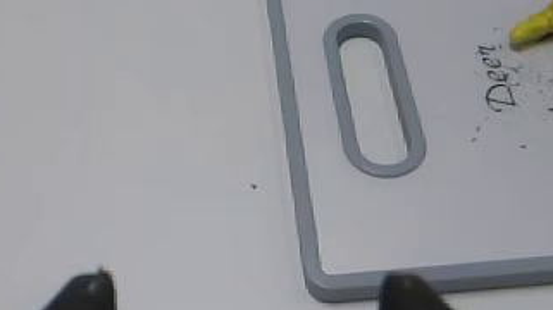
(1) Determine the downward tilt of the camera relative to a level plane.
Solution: ~53 degrees
